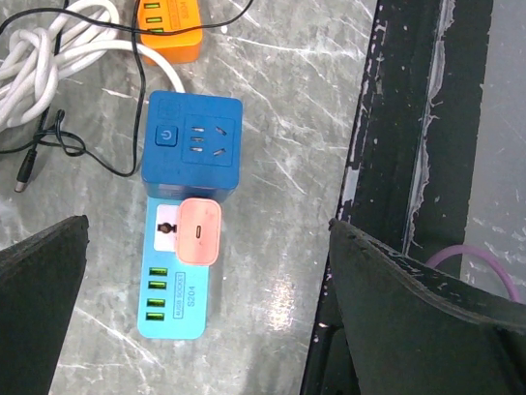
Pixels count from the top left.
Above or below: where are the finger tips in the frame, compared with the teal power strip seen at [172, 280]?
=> Above
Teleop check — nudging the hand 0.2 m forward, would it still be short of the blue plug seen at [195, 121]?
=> No
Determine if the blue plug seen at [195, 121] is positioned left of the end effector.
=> Yes
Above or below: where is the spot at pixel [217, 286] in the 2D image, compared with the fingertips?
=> Below
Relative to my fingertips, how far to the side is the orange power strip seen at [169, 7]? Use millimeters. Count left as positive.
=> 40
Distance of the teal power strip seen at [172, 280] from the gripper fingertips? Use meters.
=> 0.166
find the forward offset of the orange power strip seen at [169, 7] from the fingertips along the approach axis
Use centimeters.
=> 23.3
